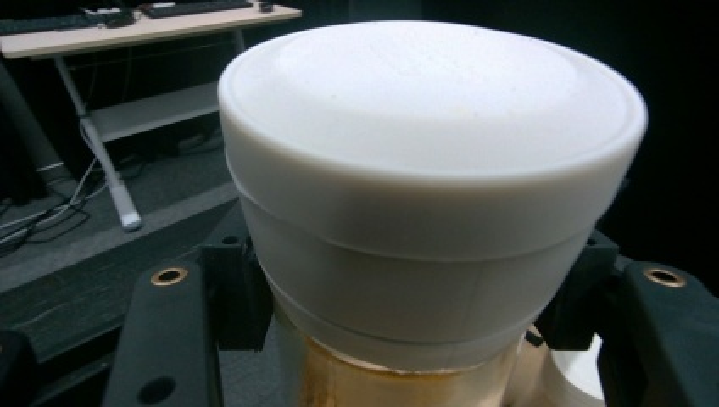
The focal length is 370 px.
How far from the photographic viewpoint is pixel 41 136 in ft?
5.188

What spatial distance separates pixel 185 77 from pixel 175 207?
2.120 ft

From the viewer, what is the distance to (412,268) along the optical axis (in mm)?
54

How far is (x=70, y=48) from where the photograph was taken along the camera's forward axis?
1.142 metres

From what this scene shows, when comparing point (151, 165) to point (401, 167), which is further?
point (151, 165)

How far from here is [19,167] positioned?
1.549 meters

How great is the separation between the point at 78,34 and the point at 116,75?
0.373m

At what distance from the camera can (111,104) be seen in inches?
63.01

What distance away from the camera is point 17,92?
1475 mm

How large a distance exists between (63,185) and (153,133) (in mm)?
453

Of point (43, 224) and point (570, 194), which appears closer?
point (570, 194)

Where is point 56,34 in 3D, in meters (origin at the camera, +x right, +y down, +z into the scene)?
(-1.005, -0.561, 1.213)

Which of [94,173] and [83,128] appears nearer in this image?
[83,128]

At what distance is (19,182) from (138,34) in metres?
0.924

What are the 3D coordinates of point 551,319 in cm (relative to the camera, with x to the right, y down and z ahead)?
(4.2, 2.6, 8.1)

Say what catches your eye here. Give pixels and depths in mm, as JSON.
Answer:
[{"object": "white lid", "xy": [424, 143], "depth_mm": 51}]

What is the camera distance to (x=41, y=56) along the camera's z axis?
3.670ft

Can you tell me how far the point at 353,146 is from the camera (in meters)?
0.050
